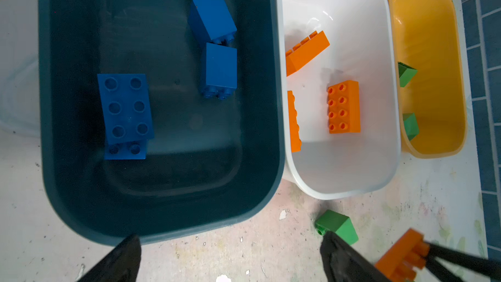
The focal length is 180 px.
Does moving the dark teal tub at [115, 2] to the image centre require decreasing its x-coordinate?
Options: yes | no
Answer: no
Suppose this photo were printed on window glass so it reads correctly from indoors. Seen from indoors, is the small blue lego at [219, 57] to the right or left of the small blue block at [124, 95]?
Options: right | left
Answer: right
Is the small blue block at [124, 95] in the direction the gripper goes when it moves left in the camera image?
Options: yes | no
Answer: yes
